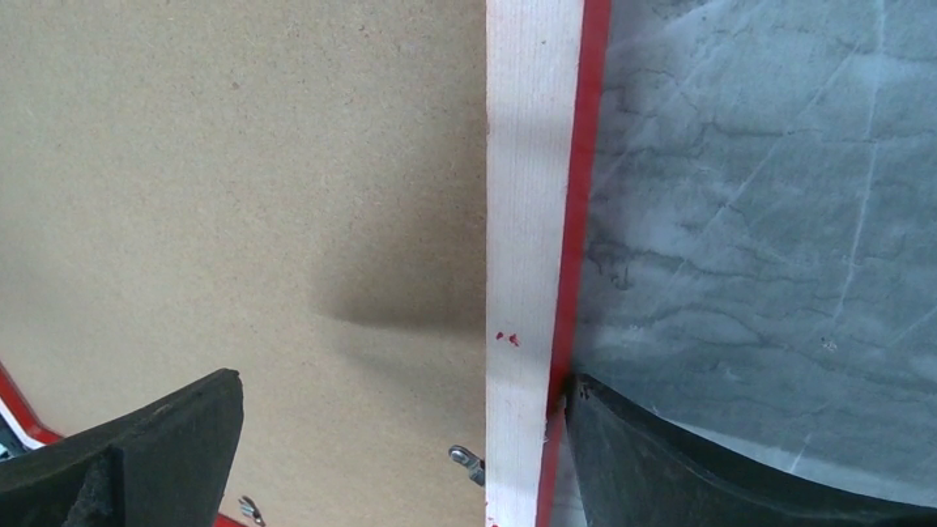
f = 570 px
How big is the sideways gap from the hand to the small metal clip at (x=460, y=454), and which way? I need it in centimetres.

Around 1.7 centimeters to the right.

What's the distance from my viewpoint to the small metal clip at (x=460, y=454)? I need it in centimetres.

Maybe 17.5 centimeters.

